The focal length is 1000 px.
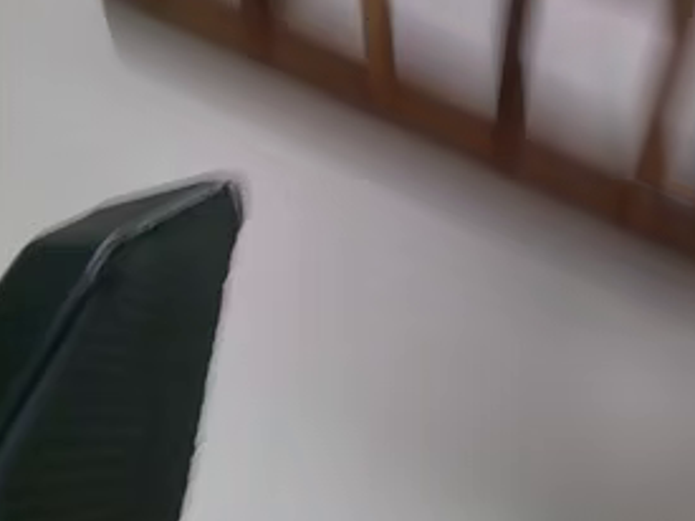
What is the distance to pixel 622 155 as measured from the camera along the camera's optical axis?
9.98 inches

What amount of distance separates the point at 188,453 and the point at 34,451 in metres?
0.025

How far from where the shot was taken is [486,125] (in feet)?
0.851

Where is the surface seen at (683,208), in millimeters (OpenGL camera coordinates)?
(86, 13, -245)

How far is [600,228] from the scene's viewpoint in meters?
0.253

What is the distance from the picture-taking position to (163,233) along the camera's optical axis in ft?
0.276

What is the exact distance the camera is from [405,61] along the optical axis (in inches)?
10.38

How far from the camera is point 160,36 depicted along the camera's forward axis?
0.287 m

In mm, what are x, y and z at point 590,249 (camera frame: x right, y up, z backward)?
(62, 3, -250)

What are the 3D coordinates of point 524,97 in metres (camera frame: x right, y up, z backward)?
(0.046, 0.042, -0.254)

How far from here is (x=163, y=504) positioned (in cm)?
8.4

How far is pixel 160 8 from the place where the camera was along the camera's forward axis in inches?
11.26

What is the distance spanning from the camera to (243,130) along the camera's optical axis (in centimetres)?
27.1
